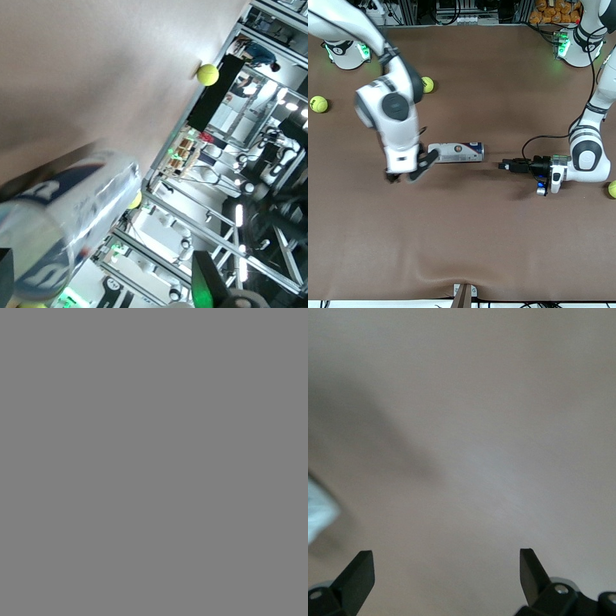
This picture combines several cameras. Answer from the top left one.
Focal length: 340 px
My camera shows the can at column 53, row 220; should I move up or down in this frame to point straight at it?
Answer:
up
What is the depth gap between the gripper fingertips and the can at column 53, row 220, along the approach direction only (cm)? Digits only.
Answer:
4.6
My fingers vs the can at column 53, row 220: how far apart, left to right (cm)?
Answer:
3.4 to the left
